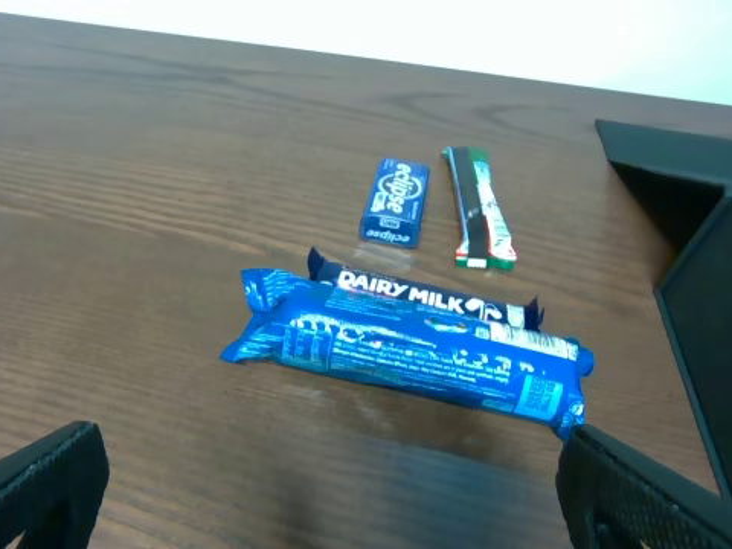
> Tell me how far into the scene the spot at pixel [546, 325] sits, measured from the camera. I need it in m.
about 0.311m
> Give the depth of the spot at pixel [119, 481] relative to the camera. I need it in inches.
about 8.5in
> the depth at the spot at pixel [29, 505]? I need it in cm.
about 6.9cm
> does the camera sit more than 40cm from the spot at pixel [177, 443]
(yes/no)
no
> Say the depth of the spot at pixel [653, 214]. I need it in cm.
about 40.8cm
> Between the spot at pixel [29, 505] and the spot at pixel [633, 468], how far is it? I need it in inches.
about 3.6in
